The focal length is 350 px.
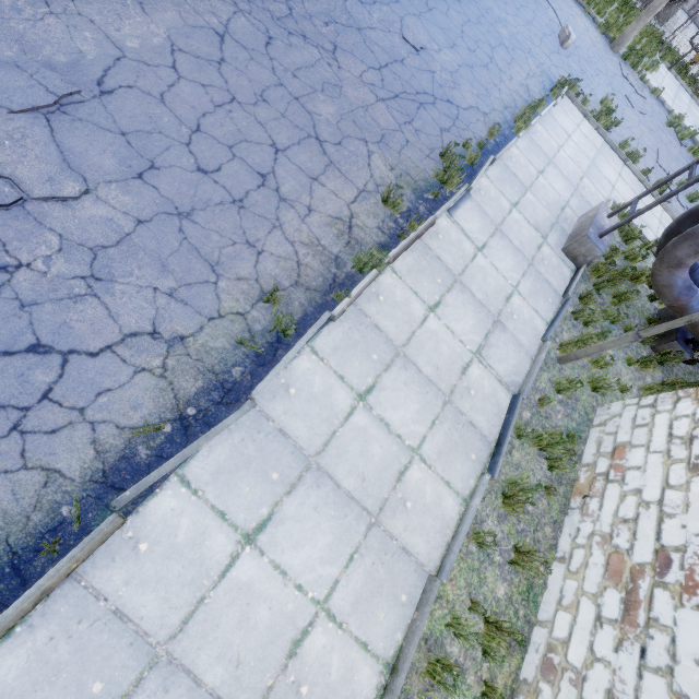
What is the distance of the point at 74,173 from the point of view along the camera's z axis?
3.87m

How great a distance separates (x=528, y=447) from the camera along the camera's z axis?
5.46 meters

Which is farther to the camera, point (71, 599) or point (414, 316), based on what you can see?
point (414, 316)

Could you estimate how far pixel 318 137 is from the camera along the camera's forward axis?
18.9 feet

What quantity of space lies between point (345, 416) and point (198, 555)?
2.04 metres

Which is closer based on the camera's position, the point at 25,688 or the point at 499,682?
the point at 25,688

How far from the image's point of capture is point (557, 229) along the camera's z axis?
813 cm

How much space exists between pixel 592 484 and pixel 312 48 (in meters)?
8.91

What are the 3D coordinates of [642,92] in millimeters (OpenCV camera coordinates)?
(12894, -11309, 15367)

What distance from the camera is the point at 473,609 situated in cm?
411

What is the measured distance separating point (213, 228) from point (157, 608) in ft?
13.1

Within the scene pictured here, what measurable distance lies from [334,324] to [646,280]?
8.48 metres

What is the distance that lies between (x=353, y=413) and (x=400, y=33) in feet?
29.3

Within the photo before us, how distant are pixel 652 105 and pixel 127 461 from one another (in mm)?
22948

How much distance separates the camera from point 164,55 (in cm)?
497

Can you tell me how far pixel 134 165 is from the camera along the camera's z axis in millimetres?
4238

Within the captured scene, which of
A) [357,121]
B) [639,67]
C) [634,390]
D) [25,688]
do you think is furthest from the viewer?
[639,67]

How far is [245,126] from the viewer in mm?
5176

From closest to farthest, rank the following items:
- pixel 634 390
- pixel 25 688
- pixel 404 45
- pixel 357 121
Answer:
1. pixel 25 688
2. pixel 357 121
3. pixel 634 390
4. pixel 404 45

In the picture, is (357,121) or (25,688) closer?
(25,688)

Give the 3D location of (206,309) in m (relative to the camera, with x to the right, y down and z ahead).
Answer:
(-1.64, -0.46, 4.03)

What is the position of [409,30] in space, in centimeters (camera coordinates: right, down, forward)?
(139, -748, 819)

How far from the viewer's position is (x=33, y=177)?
3.68 metres
